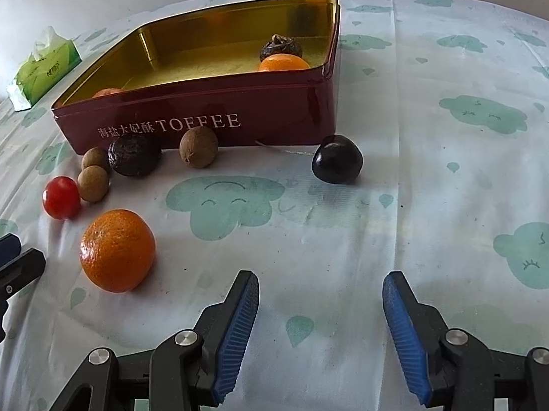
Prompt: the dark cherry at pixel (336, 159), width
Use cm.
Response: 2.5 cm

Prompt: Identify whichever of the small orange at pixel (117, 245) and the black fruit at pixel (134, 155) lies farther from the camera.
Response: The black fruit

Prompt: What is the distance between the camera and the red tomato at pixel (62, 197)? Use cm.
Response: 15.0 cm

